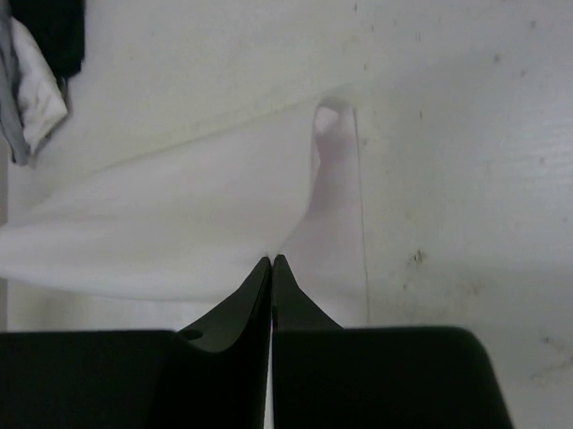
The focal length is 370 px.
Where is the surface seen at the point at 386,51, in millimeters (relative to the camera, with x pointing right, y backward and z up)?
(59, -216, 96)

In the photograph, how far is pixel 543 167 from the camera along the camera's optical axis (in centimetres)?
16.7

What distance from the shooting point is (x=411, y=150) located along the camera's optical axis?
20.5 cm

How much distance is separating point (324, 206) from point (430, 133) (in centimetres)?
7.7

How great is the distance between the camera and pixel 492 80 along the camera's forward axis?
0.181 meters

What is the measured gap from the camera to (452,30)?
0.193m

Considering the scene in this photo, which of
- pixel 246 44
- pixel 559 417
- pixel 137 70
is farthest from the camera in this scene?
pixel 137 70

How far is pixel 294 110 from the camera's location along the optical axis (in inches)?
9.98

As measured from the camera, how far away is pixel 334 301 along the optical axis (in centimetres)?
23.3

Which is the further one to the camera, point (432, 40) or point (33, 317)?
point (33, 317)

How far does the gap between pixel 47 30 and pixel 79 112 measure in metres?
0.111

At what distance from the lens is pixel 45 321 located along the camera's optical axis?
1.714 feet

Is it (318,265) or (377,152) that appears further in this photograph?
(318,265)

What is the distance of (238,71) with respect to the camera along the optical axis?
0.956 feet

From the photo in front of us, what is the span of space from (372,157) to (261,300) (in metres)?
0.144

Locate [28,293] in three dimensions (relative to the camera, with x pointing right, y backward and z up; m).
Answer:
(-0.407, -0.570, -0.125)

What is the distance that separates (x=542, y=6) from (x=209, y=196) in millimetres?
221

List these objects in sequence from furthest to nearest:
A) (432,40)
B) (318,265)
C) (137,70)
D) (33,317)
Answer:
1. (33,317)
2. (137,70)
3. (318,265)
4. (432,40)

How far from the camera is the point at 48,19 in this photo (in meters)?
0.462

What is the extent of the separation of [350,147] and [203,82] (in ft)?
0.525

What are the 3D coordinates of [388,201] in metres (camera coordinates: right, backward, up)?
(0.059, -0.213, 0.008)

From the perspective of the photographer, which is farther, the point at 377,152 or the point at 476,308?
the point at 377,152

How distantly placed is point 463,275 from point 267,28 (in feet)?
0.715
